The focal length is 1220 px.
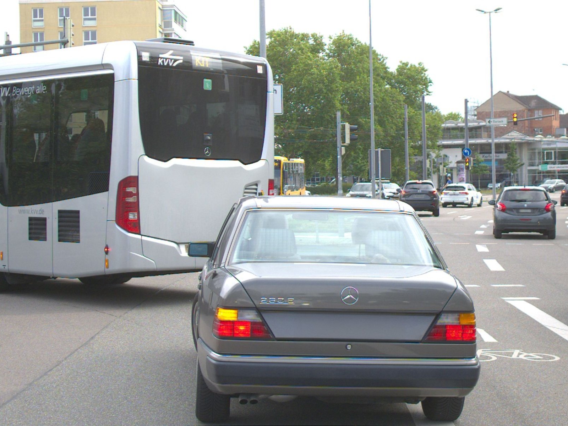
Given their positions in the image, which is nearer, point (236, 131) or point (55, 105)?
point (236, 131)

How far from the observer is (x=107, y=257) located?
14.6 meters

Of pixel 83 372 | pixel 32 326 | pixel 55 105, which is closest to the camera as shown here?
pixel 83 372

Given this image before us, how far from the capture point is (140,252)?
46.4ft

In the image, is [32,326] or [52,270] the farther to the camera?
[52,270]

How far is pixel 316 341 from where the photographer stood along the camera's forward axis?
21.6 feet

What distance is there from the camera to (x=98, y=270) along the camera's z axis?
14771mm

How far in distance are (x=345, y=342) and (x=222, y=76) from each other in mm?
8793

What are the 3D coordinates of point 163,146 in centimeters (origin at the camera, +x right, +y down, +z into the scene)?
(-142, -78, 1440)

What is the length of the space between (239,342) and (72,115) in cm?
1300

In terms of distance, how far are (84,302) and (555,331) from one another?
5933 millimetres

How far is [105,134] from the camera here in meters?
15.1

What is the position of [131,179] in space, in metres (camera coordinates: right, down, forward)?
(-1.79, -0.39, 14.23)

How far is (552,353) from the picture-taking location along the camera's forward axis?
36.8 ft

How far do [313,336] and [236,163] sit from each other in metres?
8.73

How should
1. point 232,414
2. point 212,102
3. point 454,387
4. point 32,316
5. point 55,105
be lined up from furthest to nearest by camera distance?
point 55,105, point 212,102, point 32,316, point 232,414, point 454,387

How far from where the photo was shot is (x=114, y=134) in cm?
1503

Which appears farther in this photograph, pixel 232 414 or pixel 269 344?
pixel 232 414

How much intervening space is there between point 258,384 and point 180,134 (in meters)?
8.38

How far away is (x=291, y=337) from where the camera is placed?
21.6 feet

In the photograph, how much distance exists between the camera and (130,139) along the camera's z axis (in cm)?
1421

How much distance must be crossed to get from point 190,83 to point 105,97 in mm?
3504

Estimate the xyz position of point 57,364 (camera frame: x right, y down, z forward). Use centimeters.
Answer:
(-190, 126, 1020)
